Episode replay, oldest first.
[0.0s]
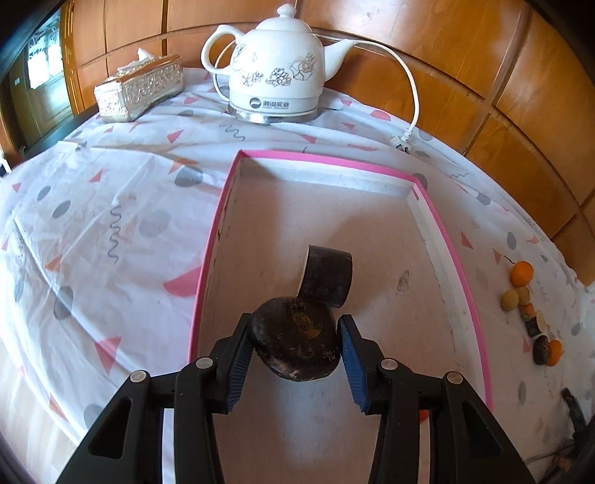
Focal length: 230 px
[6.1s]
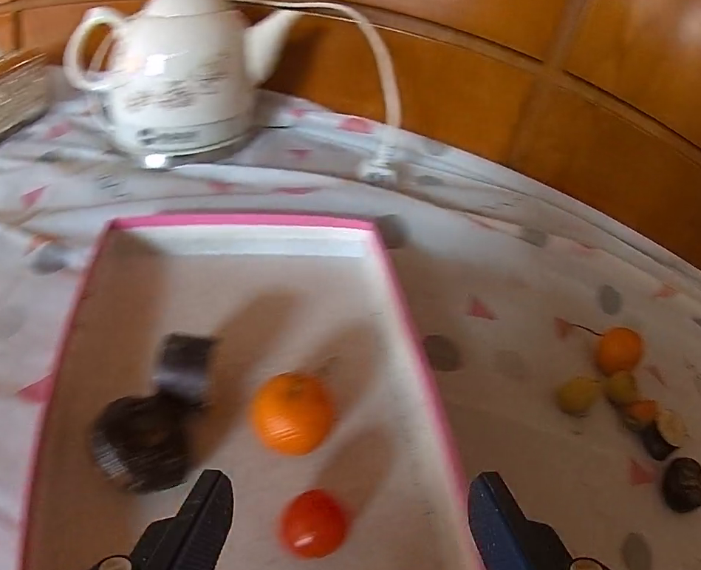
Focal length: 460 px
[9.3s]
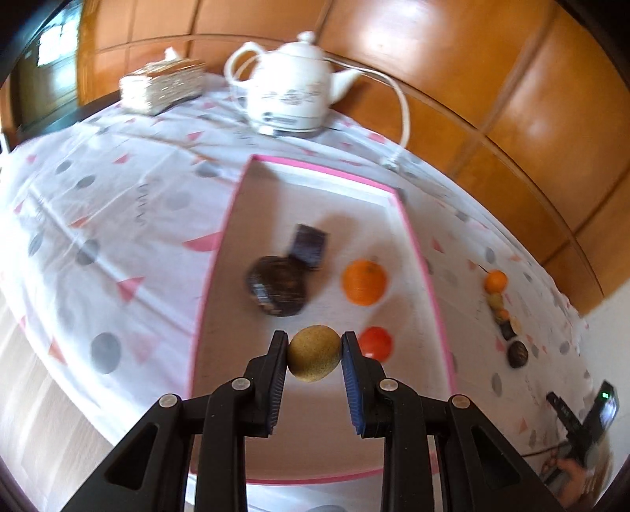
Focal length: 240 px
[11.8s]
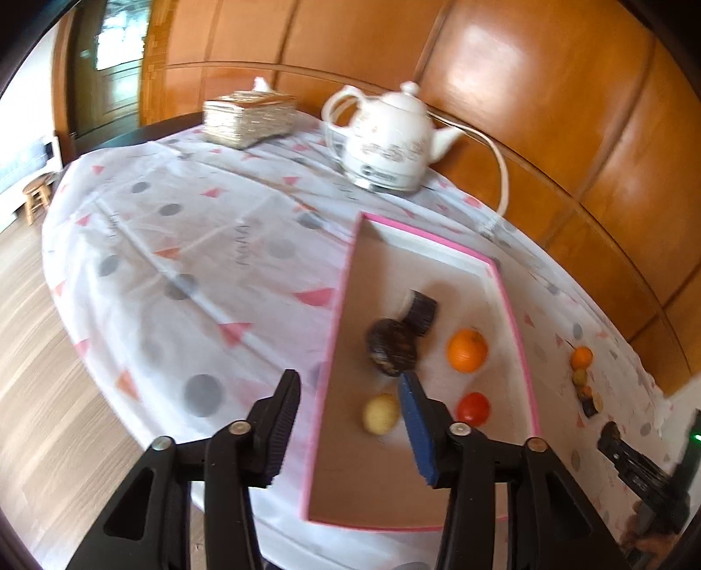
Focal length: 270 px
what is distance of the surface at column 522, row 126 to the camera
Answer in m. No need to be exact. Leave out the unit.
0.33
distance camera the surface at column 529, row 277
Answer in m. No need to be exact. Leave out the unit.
0.35
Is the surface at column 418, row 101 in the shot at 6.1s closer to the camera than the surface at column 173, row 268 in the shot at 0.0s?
No
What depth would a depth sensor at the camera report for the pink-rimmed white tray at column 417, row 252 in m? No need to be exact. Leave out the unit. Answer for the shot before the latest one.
0.23
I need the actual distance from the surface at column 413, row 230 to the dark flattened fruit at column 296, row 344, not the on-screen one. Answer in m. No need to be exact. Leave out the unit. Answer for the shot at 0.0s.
0.17
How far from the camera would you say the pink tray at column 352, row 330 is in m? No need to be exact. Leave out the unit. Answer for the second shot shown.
0.27
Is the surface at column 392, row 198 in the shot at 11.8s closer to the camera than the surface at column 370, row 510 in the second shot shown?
No
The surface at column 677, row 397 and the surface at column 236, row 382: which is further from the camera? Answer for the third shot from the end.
surface at column 677, row 397
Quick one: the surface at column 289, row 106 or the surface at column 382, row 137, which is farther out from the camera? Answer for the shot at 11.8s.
surface at column 289, row 106
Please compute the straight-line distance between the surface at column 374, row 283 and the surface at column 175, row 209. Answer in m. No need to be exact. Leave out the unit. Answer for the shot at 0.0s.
0.17
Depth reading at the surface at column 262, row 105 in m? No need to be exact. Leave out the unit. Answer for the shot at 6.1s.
0.48
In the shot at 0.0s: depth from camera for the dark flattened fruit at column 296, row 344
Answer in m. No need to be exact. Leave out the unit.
0.09
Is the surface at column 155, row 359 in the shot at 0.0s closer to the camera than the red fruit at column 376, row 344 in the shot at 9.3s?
Yes
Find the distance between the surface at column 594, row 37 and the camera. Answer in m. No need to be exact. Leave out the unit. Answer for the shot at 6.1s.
0.37
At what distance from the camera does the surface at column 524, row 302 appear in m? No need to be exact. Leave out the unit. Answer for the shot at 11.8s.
0.33
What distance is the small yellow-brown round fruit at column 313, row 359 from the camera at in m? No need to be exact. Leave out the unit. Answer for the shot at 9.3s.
0.10
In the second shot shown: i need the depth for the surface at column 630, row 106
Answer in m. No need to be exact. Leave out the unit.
0.40
